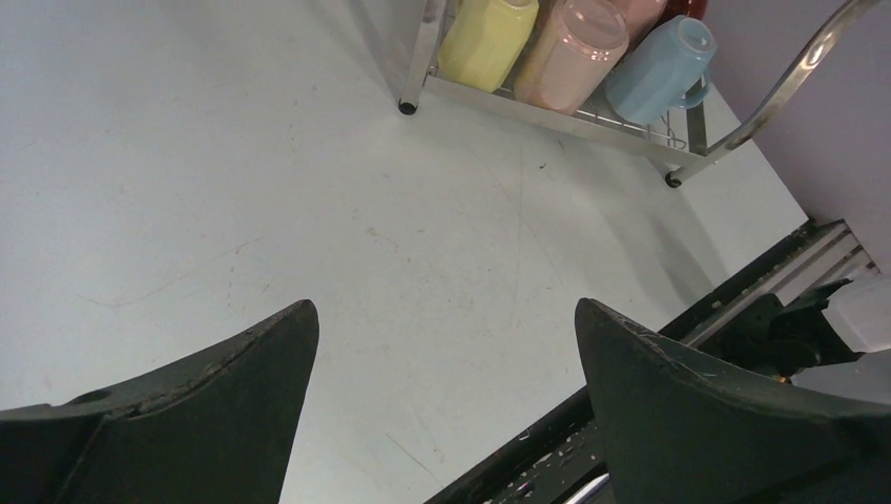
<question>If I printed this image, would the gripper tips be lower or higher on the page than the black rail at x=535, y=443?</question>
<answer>higher</answer>
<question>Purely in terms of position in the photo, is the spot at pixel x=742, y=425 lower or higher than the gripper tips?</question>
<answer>lower</answer>
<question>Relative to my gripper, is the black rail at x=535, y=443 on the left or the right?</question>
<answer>right</answer>
